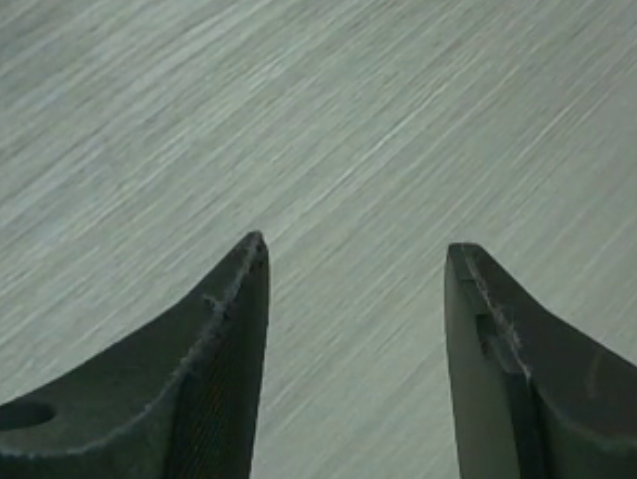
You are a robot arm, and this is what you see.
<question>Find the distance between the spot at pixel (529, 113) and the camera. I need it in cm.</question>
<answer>33.0cm</answer>
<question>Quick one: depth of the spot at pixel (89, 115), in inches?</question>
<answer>8.8in</answer>
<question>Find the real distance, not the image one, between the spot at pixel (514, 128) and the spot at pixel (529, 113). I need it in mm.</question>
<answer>10mm</answer>
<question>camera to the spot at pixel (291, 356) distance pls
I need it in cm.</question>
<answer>29.5cm</answer>
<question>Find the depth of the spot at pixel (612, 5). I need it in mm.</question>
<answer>341mm</answer>
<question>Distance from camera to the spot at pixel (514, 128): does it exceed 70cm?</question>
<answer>no</answer>
